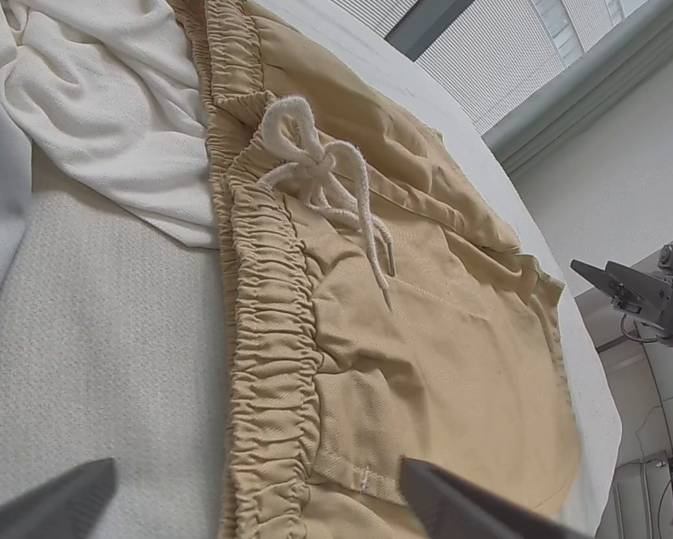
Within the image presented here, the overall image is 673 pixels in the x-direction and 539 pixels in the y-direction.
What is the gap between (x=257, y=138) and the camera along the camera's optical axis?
141 mm

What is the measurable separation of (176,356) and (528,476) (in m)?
0.286

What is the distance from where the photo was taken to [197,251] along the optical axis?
4.94 inches

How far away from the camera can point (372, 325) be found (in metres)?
0.136

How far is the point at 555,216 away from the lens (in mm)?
1784

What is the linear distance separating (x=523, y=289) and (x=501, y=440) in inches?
8.96

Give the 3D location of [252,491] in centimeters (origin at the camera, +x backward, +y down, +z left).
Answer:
(-8.2, 6.3, 2.1)

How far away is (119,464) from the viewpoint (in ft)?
0.228

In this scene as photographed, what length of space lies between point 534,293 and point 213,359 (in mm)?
445

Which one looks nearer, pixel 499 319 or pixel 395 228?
pixel 395 228

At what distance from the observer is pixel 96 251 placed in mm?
95

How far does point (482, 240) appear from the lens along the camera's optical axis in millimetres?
336

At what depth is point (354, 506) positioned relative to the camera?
9.9 cm

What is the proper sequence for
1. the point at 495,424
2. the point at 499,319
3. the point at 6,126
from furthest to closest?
the point at 499,319
the point at 495,424
the point at 6,126

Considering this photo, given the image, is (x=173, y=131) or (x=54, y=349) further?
(x=173, y=131)

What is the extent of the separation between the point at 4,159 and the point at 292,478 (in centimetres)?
13.8

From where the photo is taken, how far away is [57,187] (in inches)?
3.62

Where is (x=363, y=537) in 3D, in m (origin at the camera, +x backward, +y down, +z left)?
(-0.096, 0.089, -0.014)

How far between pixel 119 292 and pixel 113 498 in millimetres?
64

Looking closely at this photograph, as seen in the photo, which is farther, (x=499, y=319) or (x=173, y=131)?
(x=499, y=319)

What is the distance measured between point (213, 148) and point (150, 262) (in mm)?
63

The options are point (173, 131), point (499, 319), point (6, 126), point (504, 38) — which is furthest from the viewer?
point (504, 38)

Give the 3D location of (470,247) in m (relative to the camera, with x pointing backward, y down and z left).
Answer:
(-0.321, -0.021, -0.127)
